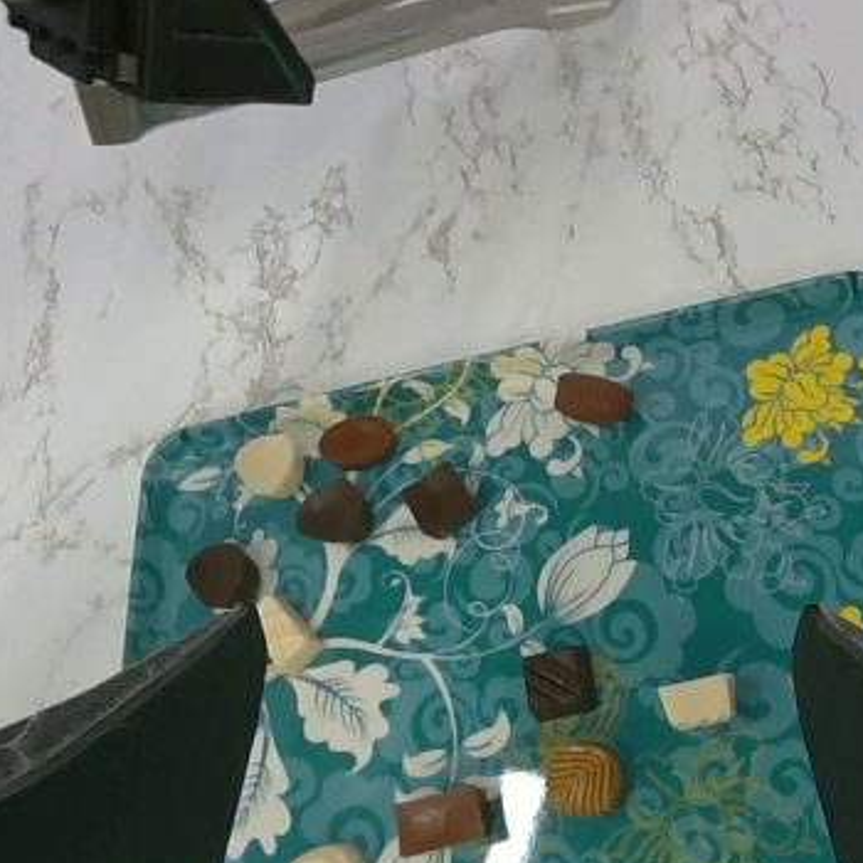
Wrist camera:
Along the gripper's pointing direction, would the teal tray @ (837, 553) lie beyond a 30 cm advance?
No.
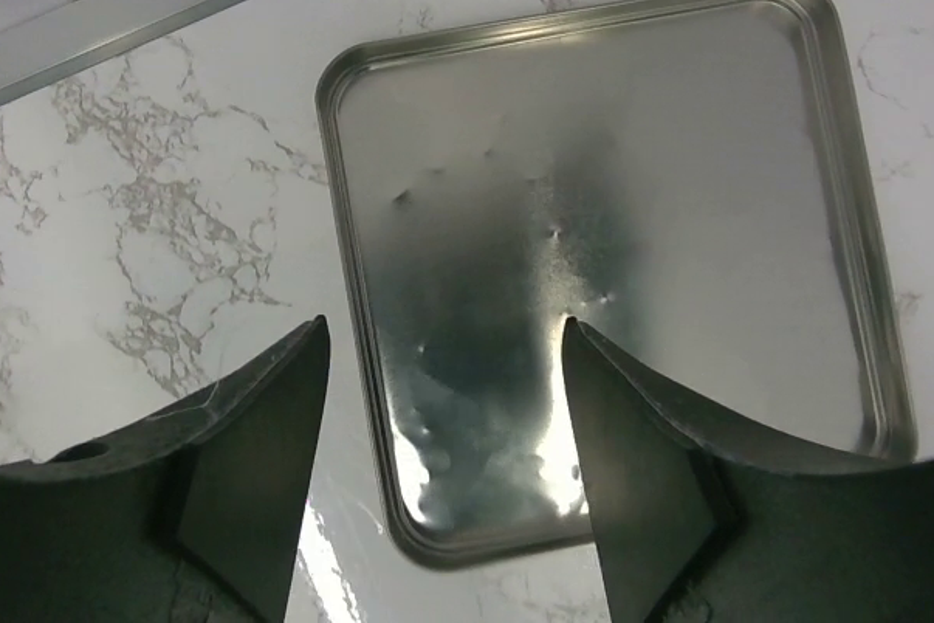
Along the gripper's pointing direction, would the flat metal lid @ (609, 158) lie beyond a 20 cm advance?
No.
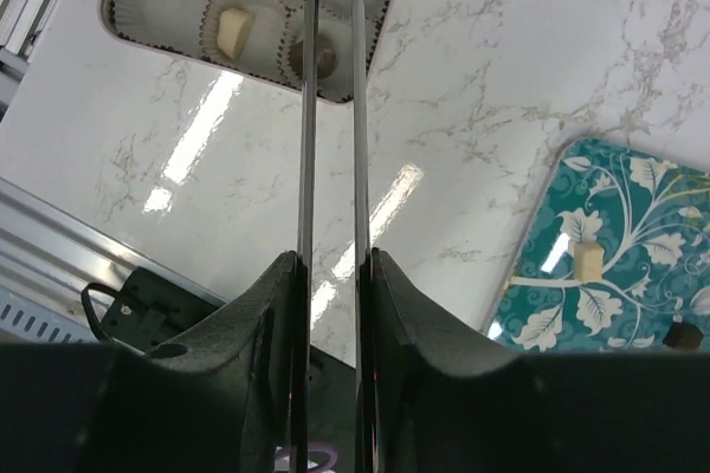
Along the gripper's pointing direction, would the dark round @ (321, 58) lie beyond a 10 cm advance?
Yes.
